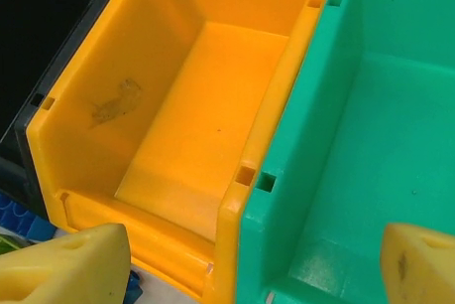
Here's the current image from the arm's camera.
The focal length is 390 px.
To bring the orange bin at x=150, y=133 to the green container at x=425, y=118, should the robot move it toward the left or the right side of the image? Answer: Right.
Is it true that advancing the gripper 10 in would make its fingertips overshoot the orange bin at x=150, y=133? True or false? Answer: True.
